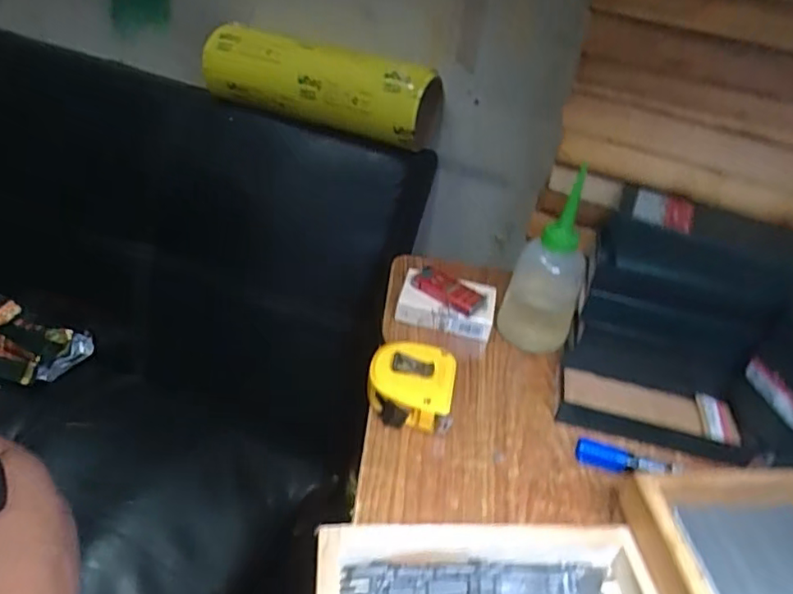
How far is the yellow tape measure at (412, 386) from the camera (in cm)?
45.6
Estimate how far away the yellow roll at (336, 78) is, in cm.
74.9
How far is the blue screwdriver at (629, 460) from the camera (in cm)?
42.9
